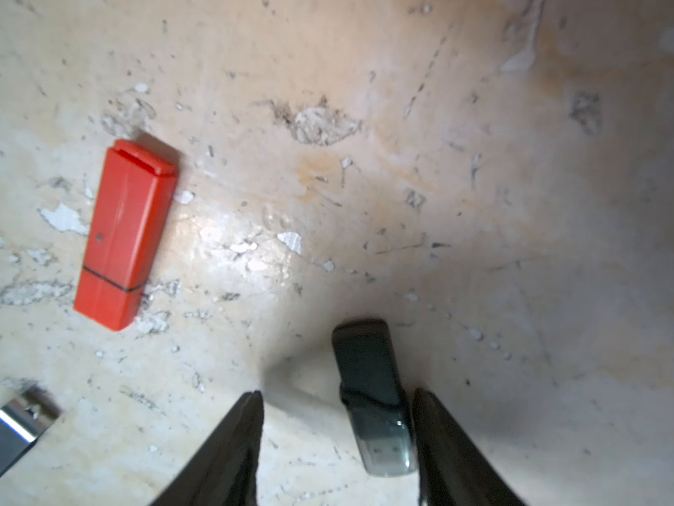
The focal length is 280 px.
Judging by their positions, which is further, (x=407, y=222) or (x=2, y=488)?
(x=2, y=488)

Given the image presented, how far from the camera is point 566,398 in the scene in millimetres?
92

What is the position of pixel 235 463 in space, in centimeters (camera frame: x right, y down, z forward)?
(-2.9, 5.6, 8.0)

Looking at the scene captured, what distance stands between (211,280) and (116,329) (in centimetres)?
3.4

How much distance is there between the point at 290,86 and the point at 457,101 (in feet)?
0.14

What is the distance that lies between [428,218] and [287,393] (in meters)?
0.07

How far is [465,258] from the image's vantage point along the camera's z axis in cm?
8.1

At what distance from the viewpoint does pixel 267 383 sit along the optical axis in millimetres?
98

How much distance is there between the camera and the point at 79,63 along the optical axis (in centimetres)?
7.2

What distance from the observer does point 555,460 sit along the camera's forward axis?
0.323 feet

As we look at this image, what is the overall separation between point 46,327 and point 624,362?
19.1 centimetres

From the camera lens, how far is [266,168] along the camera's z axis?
0.254 ft

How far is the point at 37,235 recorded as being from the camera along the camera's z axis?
88 millimetres

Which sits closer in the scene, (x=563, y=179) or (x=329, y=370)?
(x=563, y=179)

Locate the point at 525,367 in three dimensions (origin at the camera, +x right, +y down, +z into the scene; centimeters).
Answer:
(5.7, 3.3, 8.9)

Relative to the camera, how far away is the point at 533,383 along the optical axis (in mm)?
91

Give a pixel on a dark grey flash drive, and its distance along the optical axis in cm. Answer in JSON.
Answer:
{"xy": [369, 376], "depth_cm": 8.5}
